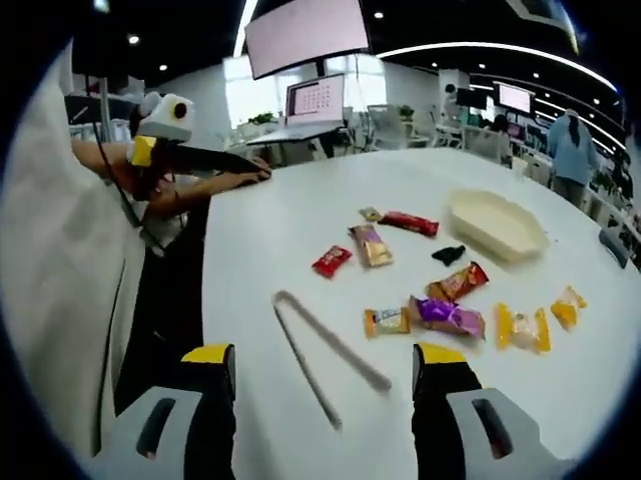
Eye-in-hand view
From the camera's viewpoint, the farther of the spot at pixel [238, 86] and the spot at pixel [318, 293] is the spot at pixel [238, 86].
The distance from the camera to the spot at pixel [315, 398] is 5.2 inches.
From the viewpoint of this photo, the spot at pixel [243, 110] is 126.1 inches away.
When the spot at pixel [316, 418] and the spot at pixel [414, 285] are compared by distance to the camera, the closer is the spot at pixel [316, 418].
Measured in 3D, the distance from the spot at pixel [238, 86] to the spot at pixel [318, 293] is 175.1 inches.
